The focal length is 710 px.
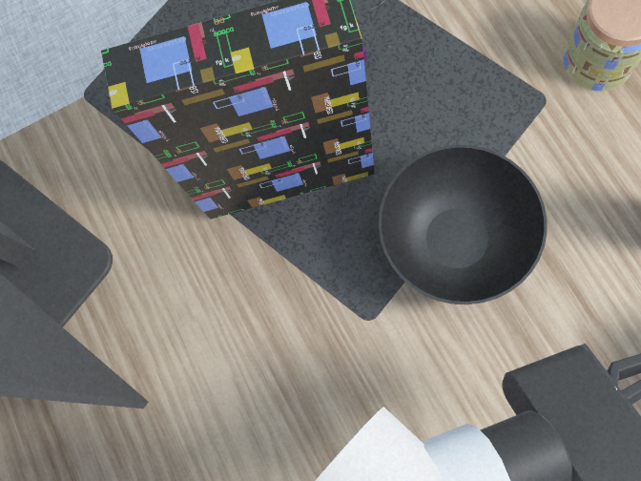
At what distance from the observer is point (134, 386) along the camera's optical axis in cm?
77.5

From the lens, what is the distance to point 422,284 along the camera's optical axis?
737mm

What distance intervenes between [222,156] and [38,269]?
0.294 metres

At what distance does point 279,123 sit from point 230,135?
45 millimetres

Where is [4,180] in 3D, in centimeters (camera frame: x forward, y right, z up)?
(84.5, -37.4, 7.1)

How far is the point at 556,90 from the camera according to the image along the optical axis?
0.812 m

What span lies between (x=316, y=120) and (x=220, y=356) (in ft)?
0.947

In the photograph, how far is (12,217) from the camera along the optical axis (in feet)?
2.729

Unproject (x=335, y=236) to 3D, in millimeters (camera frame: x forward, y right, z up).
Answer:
(795, 17, 5)

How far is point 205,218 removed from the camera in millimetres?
817

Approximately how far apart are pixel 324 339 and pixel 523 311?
21.4cm

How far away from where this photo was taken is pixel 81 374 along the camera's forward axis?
572 mm

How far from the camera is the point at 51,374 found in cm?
51.1

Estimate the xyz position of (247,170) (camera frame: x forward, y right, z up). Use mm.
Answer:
(708, -73, 70)

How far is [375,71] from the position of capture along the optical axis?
84.2 cm

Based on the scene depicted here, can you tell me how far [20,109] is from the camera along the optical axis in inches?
68.38
